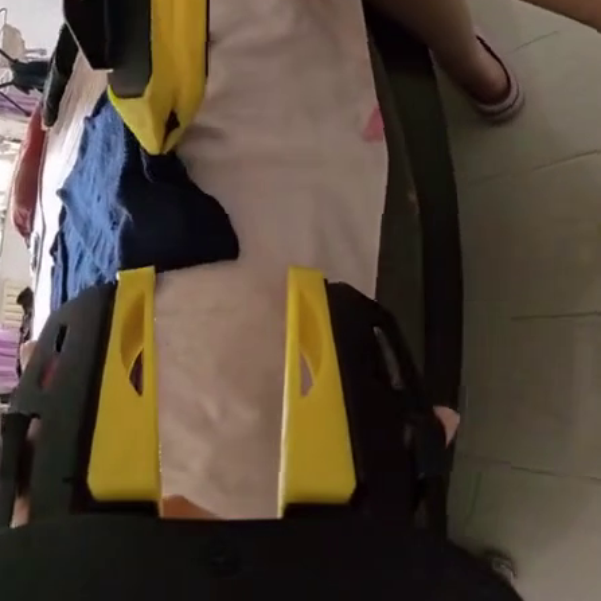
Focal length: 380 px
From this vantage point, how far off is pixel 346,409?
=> Around 82 millimetres.
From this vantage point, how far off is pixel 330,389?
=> Around 86 millimetres.
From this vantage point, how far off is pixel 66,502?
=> Around 54 millimetres.
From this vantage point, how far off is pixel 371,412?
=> Around 83 millimetres.
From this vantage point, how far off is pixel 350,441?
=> Around 77 millimetres.
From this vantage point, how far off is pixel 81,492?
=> Around 57 millimetres.
